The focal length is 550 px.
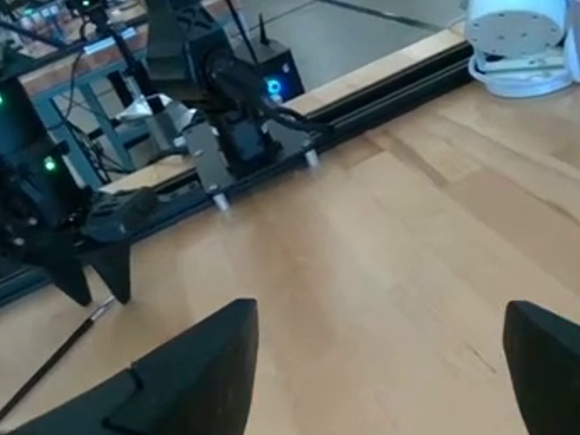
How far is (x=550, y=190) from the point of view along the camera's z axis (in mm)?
411

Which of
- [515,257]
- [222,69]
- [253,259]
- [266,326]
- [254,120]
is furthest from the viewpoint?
[254,120]

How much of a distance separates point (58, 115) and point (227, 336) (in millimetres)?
1790

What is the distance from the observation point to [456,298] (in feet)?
1.177

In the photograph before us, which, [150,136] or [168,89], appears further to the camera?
[150,136]

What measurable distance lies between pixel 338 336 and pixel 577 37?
10.86 inches

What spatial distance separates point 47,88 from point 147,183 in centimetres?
113.7

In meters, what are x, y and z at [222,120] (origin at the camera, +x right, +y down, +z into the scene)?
(-0.067, -0.099, 0.567)

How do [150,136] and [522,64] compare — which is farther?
[150,136]

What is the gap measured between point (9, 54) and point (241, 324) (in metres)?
0.428

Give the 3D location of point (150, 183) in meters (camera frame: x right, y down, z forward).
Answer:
(-0.172, -0.042, 0.697)

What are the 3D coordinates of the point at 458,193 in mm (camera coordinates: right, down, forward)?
(142, -20, 451)

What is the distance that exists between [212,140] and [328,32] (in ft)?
10.961

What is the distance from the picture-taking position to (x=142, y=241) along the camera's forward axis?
1.917ft

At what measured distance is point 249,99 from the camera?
547 mm

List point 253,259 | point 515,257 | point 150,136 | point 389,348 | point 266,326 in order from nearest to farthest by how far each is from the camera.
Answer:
1. point 389,348
2. point 515,257
3. point 266,326
4. point 253,259
5. point 150,136

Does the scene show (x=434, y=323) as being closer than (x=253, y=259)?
Yes

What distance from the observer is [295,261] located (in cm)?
45.9

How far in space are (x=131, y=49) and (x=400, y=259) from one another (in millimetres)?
1494

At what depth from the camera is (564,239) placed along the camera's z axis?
36.5 centimetres

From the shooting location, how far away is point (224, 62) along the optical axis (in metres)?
0.527

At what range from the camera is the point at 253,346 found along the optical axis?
102 mm

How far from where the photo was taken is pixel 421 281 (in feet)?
1.261
